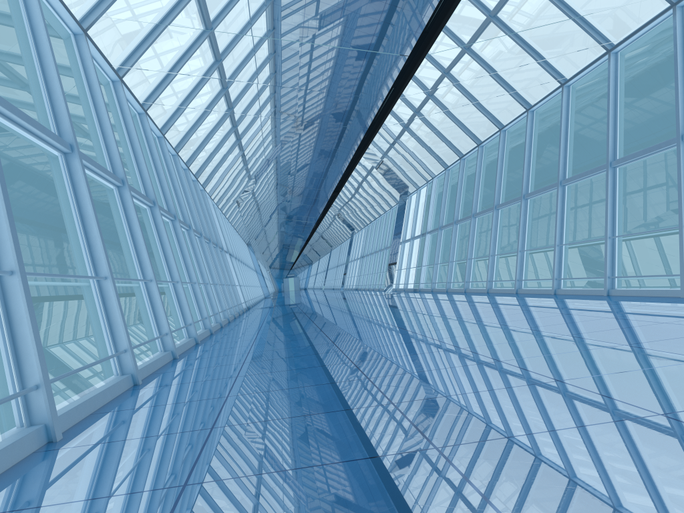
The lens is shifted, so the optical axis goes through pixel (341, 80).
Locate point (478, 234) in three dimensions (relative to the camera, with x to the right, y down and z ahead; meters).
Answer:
(8.09, 9.11, 33.48)

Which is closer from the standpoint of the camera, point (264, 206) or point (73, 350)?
point (73, 350)

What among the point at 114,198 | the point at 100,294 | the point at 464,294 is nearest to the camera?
the point at 100,294

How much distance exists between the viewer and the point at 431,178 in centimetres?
2406

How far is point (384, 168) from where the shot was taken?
56.8 ft

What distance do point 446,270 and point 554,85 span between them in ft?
80.7

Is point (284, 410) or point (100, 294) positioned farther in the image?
point (100, 294)

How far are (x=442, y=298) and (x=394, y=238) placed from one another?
35.7 feet

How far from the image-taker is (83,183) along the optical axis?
5570 mm

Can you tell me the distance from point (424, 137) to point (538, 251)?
21.5m

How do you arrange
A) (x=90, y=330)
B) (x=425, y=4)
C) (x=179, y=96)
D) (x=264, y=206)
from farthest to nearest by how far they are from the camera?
(x=264, y=206) > (x=90, y=330) > (x=179, y=96) > (x=425, y=4)

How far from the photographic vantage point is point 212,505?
196 cm

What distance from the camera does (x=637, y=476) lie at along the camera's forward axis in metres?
1.82

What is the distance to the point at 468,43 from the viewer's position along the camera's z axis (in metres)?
8.03

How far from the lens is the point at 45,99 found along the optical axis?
2064 inches

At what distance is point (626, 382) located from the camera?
313cm

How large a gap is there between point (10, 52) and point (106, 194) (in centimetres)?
1781

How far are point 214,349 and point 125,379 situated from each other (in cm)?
284

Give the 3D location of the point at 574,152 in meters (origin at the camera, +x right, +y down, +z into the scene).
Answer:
(15.29, 4.77, 37.26)

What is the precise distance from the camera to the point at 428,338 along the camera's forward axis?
623cm

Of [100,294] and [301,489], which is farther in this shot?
[100,294]

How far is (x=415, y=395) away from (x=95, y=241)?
11.5 feet

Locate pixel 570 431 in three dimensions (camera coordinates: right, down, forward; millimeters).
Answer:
(950, 1464, 2356)
